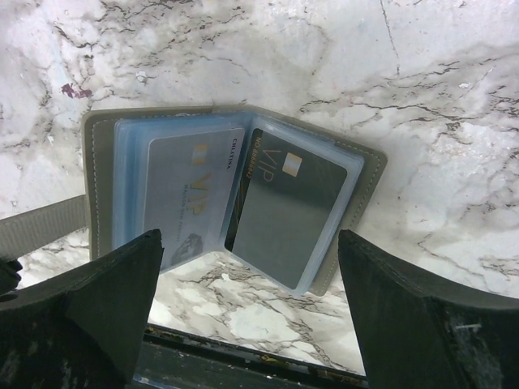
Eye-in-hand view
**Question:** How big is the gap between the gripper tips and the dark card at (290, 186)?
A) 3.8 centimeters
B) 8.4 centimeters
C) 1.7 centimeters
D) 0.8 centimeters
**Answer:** A) 3.8 centimeters

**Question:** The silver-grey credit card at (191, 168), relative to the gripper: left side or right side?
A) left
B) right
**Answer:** A) left

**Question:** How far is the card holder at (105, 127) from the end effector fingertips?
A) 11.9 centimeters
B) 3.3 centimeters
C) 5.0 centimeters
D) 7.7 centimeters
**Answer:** D) 7.7 centimeters

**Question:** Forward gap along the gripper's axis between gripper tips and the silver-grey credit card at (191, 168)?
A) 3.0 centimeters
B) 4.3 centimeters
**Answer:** A) 3.0 centimeters

